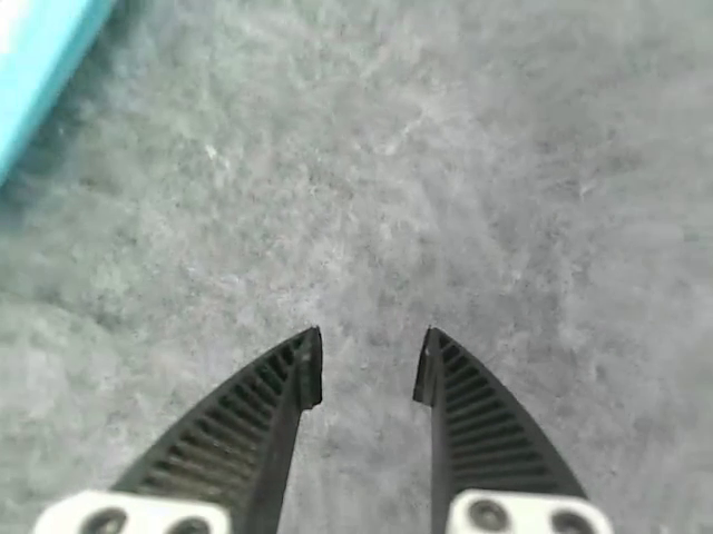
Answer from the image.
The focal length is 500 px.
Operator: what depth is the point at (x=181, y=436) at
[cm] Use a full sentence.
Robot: The camera sees the point at (x=181, y=436) at a depth of 9.1 cm.
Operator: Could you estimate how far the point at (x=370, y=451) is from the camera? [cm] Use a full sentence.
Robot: In camera coordinates, the point at (x=370, y=451) has a depth of 16.9 cm.
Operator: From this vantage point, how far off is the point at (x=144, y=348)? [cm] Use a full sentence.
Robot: Seen from the camera, the point at (x=144, y=348) lies at a depth of 15.7 cm.
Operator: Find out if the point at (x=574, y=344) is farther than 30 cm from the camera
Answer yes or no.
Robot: no
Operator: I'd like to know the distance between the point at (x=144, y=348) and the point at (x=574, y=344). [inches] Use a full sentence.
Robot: As the crow flies, the point at (x=144, y=348) to the point at (x=574, y=344) is 5.7 in.
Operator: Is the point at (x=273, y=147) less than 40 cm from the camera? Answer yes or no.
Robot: yes
